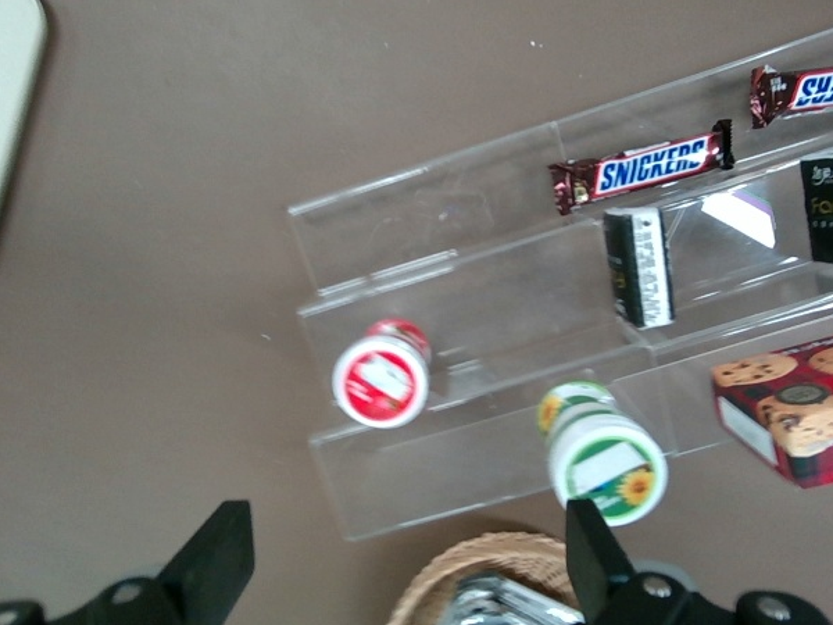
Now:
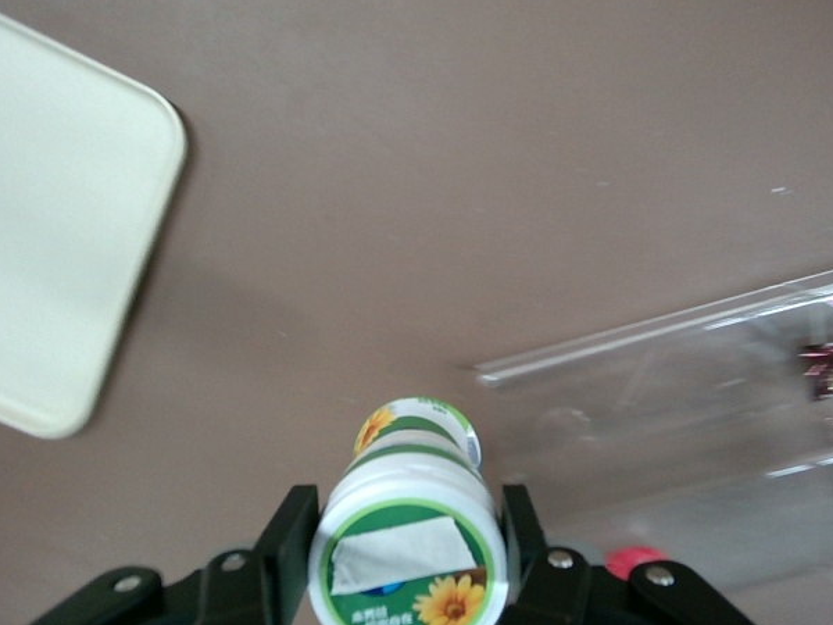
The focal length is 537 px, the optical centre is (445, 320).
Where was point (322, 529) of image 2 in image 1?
moved
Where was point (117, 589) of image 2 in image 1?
on the gripper
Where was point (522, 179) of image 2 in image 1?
[320, 42]
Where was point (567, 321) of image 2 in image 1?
[367, 163]
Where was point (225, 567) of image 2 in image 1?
on the gripper
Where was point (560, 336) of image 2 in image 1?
[363, 177]
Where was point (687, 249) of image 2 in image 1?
[463, 96]
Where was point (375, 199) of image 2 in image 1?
[203, 64]
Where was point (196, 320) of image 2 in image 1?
[67, 173]
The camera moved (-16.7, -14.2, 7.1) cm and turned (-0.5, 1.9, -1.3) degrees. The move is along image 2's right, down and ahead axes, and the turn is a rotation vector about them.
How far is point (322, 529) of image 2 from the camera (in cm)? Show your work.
Match in image 1: it moved, so can't triangulate
Estimated depth ≈ 13.9 cm
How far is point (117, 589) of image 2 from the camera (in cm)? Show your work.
Match in image 1: it moves with the camera, so can't triangulate
Estimated depth ≈ 9.6 cm
